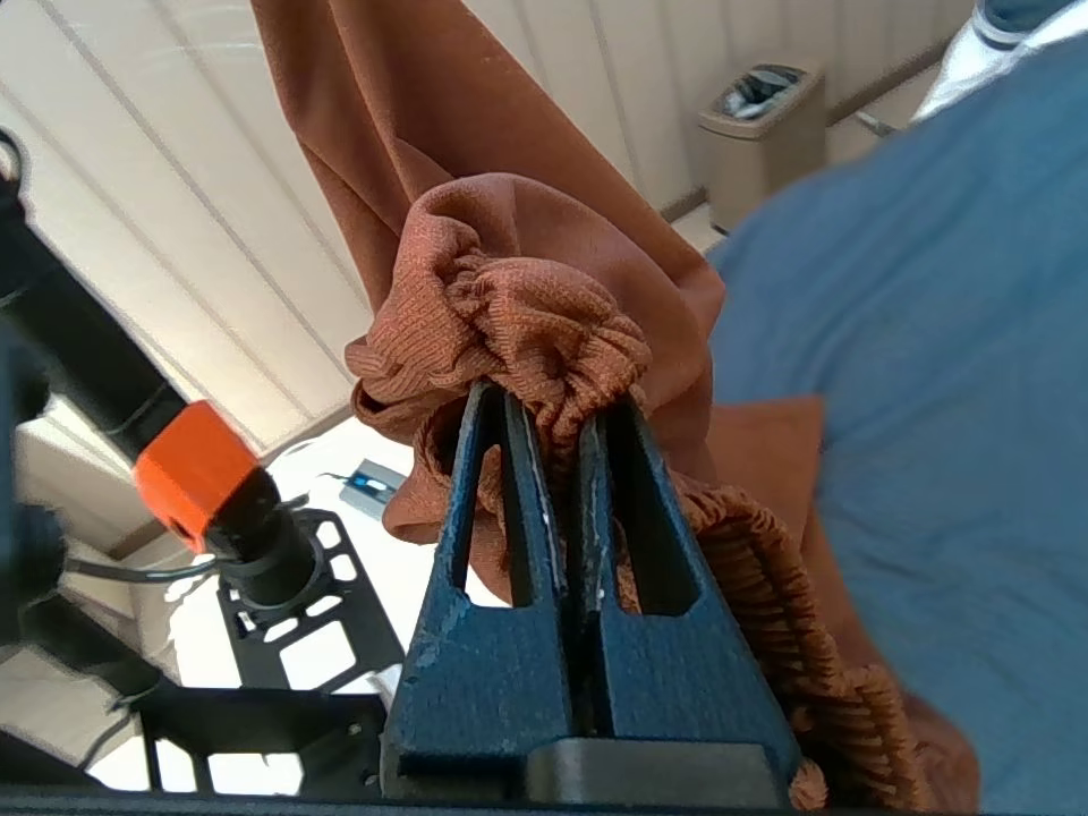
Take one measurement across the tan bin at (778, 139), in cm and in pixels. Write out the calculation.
Real span ≈ 26.2 cm
Edge pixels: (702, 150), (823, 134)
Span in pixels = √((823 − 702)² + (150 − 134)²) = 122 px
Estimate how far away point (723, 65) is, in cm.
135.5
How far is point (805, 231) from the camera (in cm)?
72.1
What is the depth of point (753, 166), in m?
1.398
